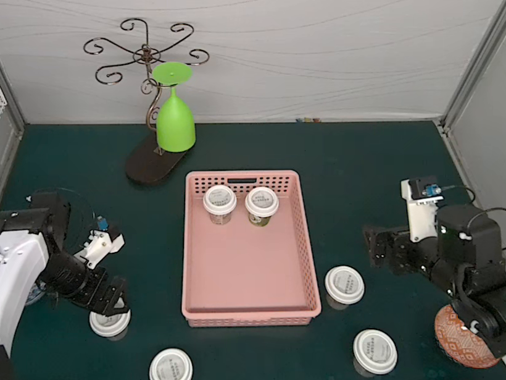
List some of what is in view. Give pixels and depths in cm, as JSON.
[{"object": "yogurt cup", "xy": [220, 200], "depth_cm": 99.2}, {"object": "yogurt cup", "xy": [261, 202], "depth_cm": 99.7}, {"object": "green upturned goblet", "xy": [173, 135], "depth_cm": 93.1}, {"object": "yogurt cup", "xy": [170, 372], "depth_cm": 76.5}, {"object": "dark metal cup tree stand", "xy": [150, 164], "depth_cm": 112.5}]
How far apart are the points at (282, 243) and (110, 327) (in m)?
0.399
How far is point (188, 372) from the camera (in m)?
0.755
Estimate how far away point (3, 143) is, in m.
1.218
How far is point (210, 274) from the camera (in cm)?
94.9
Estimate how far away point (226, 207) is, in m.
0.973
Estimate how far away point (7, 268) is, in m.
0.523
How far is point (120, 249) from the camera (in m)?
0.797
